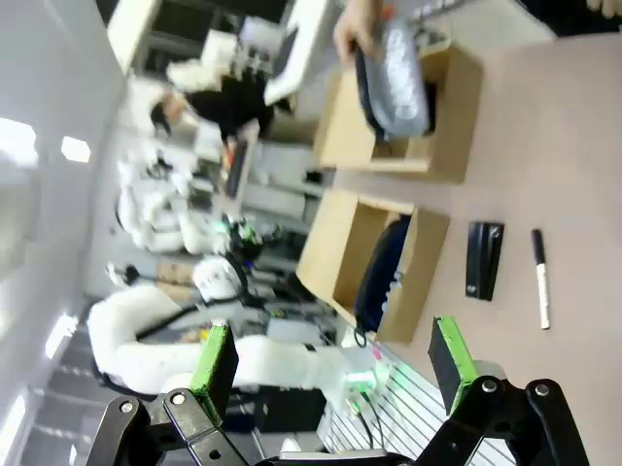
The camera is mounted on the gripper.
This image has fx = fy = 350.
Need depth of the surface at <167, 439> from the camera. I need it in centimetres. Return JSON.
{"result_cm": 9}
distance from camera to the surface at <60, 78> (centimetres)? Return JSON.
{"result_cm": 256}
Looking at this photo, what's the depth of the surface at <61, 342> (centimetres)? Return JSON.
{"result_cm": 382}
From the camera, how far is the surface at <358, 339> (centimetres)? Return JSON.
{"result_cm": 97}
